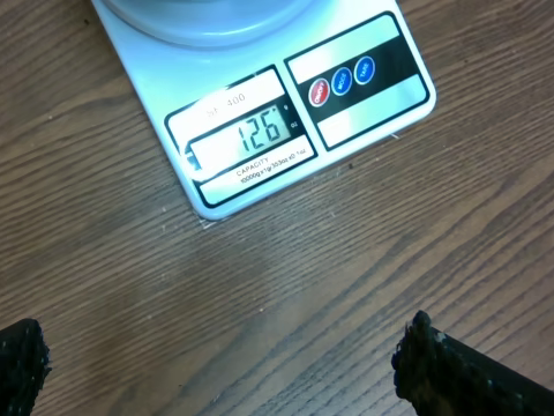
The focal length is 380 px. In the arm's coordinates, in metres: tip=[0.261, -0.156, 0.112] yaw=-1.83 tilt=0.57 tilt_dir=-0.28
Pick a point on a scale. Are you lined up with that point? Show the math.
Scale: at (278, 82)
Where the gripper would land: (225, 292)
Gap right in the image: about 0.028 m
Gap up in the image: about 0.115 m
Image right, in the arm's axes = (cos(yaw), sin(yaw)) = (cos(-1.83), sin(-1.83)) = (-0.256, -0.967)
Image up, in the arm's axes = (-sin(yaw), cos(yaw)) = (0.967, -0.256)
Move = gap right * image right + gap up * image up = 0.028 * (-0.256, -0.967) + 0.115 * (0.967, -0.256) = (0.104, -0.057) m
Target = tip + move = (0.261, -0.156) + (0.104, -0.057) = (0.365, -0.213) m
Distance to move = sqrt(0.104^2 + (-0.057)^2) = 0.119 m
Lined up (within 0.02 m)? 0.119 >= 0.02, so no
